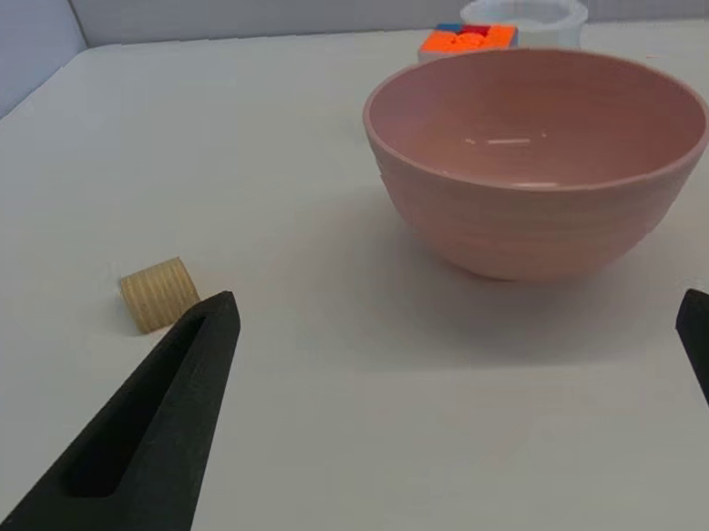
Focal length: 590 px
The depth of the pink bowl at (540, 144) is 32 centimetres.
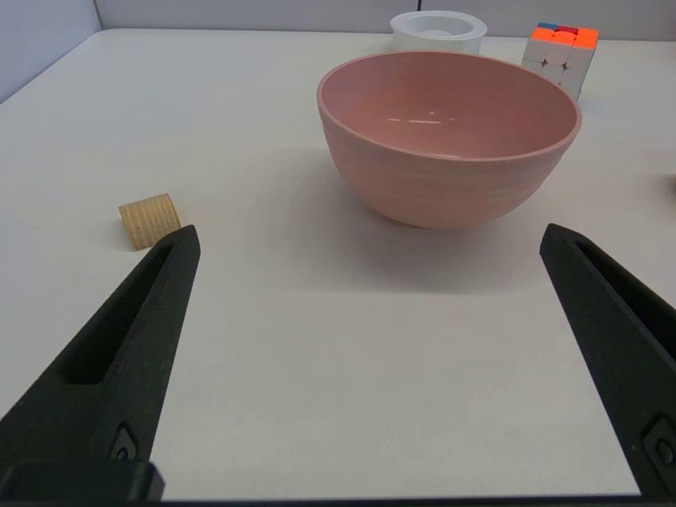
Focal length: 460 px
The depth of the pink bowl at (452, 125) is 32 centimetres.
